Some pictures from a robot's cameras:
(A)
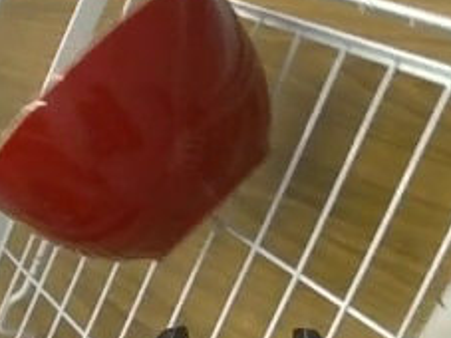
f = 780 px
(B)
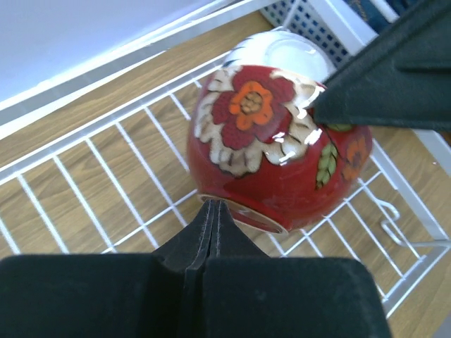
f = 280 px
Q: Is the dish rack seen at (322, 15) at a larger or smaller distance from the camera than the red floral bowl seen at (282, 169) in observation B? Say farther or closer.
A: Farther.
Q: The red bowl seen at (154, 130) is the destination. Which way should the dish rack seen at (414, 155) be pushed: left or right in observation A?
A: Left.
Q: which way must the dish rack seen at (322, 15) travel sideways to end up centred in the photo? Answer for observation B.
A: Left.
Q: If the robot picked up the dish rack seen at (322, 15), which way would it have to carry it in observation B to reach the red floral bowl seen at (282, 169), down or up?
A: Down.
